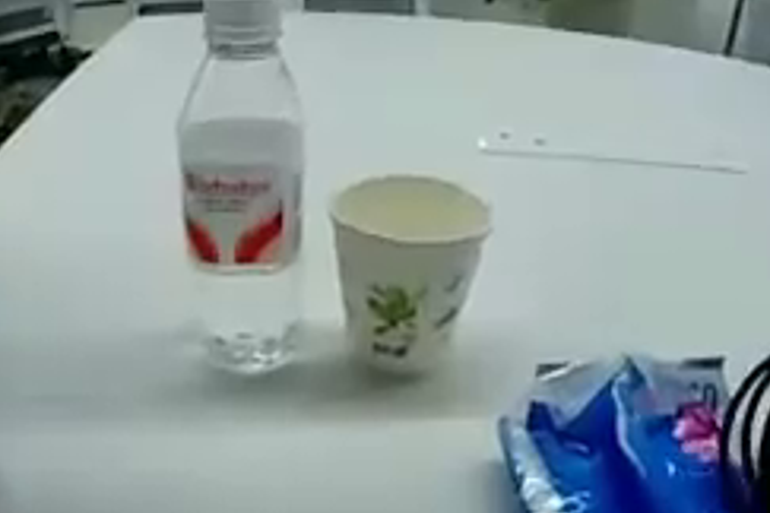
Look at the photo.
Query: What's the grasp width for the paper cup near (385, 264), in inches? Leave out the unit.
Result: 2.3
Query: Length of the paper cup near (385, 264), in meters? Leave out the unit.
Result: 0.094
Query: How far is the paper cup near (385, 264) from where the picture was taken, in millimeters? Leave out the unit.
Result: 286
